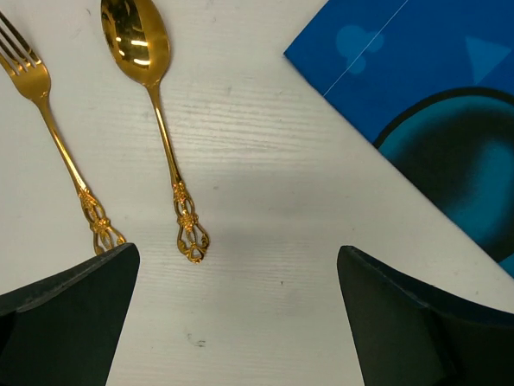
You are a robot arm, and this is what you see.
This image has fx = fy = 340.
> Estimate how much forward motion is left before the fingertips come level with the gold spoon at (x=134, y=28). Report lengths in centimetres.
15.2 cm more.
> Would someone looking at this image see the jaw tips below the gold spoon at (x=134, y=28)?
Yes.
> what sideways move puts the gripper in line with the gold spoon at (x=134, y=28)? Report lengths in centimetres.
Roughly 7.2 cm left for the gold spoon at (x=134, y=28).
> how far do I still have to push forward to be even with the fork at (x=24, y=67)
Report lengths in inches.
Approximately 5.9 in.
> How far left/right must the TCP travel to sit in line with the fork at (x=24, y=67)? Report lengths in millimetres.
Maybe 158 mm left.
